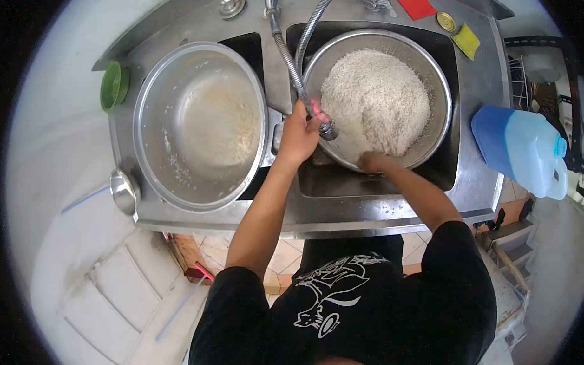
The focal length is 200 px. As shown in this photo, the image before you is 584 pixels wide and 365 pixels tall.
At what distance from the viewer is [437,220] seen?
315 millimetres

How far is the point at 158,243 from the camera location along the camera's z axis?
5.288 ft

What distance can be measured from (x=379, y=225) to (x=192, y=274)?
7.671 feet

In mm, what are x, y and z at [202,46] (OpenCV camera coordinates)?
(-231, -340, 363)

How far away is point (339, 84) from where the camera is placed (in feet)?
1.91

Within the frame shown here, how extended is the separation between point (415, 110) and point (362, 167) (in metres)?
0.27

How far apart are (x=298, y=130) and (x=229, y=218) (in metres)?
0.37

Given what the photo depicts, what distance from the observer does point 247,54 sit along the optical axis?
40.5cm

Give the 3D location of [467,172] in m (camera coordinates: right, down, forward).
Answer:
(0.515, -0.034, 0.402)

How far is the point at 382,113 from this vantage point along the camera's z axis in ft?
1.88

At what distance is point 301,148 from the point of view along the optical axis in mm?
340

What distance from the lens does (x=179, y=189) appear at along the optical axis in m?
0.60

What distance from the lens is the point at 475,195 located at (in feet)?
1.37

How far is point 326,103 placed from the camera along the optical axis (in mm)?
633

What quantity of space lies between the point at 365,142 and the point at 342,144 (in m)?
0.09

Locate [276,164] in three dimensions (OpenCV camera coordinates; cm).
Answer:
(-2.8, -3.2, 35.1)
